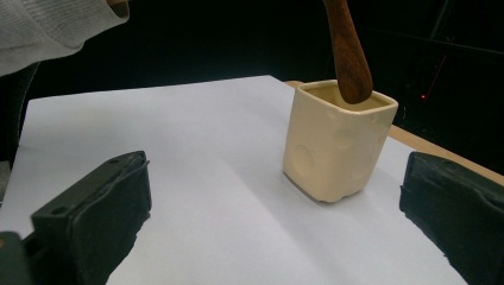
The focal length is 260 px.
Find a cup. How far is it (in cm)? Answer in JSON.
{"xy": [338, 130], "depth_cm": 22.9}
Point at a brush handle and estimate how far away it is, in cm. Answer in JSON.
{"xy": [351, 63], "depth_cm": 23.7}
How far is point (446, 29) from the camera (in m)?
1.66
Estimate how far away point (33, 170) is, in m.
0.29
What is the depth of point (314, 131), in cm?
24.9
